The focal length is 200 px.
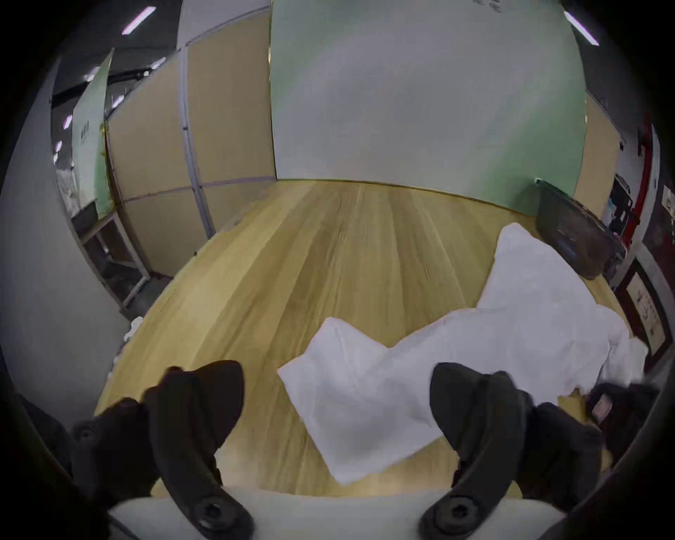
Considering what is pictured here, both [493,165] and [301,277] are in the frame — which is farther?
[493,165]

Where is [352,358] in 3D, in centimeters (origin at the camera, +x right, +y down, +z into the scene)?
(1.3, 8.2, 17.6)

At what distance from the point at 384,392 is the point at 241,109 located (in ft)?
2.534

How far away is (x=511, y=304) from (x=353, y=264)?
24.4 centimetres

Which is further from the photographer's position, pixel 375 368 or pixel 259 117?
pixel 259 117

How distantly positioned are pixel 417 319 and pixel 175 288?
345mm

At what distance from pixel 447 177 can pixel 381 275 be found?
0.458 m

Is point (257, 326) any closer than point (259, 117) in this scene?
Yes

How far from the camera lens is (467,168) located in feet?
1.536

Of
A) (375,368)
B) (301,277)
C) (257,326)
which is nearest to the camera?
(375,368)

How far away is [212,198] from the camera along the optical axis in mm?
684

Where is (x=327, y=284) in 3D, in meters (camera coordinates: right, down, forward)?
(-0.013, 0.018, 0.257)

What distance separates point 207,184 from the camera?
0.647 meters

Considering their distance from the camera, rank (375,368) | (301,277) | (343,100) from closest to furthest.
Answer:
(375,368) → (301,277) → (343,100)

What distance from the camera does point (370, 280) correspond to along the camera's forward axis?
264mm

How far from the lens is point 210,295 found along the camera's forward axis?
0.237m

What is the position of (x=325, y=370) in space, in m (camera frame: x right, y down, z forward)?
(-0.011, 0.092, 0.170)

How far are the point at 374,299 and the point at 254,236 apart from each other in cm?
24.4

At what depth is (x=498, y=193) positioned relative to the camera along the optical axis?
48.2cm

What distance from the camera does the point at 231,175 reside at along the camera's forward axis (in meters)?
0.612

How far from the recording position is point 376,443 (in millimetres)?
116

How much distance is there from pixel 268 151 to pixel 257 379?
0.633 m

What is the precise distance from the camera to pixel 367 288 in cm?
25.4
